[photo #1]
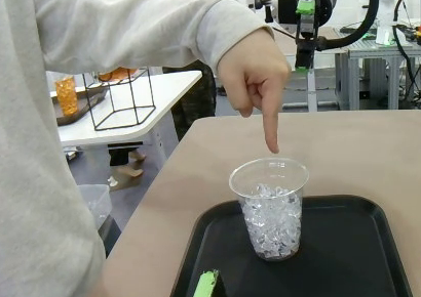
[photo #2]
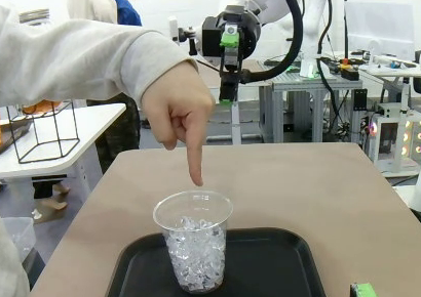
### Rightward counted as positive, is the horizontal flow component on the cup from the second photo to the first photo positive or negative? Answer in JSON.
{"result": "positive"}

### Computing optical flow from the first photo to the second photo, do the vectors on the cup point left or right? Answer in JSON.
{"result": "left"}

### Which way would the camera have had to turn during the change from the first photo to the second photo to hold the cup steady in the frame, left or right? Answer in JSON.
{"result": "left"}

